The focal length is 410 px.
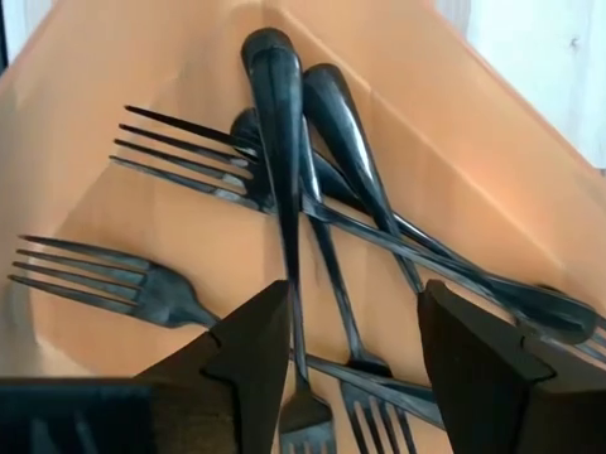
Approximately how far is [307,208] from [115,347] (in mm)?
103

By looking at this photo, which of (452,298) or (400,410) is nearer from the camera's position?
(452,298)

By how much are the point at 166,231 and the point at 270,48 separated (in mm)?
84

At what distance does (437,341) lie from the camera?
88 millimetres

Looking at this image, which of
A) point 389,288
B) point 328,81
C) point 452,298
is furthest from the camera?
point 389,288

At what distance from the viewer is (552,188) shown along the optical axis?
6.86 inches

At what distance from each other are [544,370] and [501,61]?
14.7 cm

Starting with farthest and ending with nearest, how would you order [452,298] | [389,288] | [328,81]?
1. [389,288]
2. [328,81]
3. [452,298]

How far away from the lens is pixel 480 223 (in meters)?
0.175

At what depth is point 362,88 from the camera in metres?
0.166

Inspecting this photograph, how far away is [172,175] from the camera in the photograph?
0.551 feet

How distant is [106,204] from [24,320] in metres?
0.063

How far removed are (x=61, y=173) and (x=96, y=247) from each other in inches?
1.29

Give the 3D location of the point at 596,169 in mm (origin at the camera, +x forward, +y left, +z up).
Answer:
(173, -128, 25)

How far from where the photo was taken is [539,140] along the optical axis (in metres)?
0.171

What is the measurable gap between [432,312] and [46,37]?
6.78 inches

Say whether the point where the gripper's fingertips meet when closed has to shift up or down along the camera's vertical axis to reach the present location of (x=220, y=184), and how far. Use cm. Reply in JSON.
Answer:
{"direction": "up", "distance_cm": 3.6}

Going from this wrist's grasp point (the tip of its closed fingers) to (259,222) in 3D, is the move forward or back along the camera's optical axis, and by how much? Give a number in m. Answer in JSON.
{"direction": "forward", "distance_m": 0.063}

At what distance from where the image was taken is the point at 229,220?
0.171 meters

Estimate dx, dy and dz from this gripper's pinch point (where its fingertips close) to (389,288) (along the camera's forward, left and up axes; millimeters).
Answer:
(69, -24, -8)

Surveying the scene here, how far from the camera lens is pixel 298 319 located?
0.177 metres

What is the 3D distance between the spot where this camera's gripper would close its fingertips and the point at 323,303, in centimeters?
7.1

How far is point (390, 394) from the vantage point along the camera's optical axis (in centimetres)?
18.3

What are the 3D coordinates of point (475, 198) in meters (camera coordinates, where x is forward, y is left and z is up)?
(0.174, -0.074, 0.012)

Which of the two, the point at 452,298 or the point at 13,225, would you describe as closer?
the point at 452,298

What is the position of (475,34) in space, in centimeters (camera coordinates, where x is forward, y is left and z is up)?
(16.4, -7.0, 7.8)

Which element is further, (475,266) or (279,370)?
(475,266)
